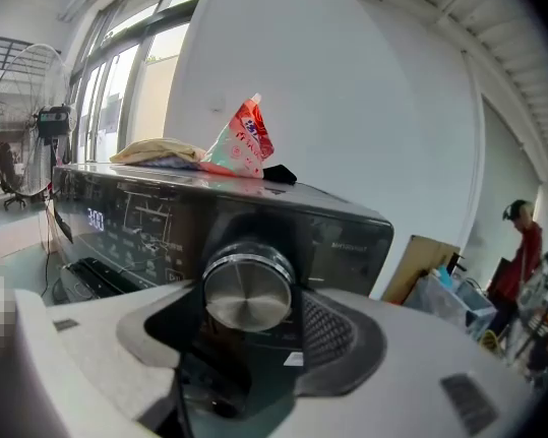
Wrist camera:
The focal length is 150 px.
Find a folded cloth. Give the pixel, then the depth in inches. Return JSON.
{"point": [161, 152], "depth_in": 11.6}

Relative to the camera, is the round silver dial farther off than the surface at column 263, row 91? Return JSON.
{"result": false}

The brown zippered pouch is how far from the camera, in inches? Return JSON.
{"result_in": null}

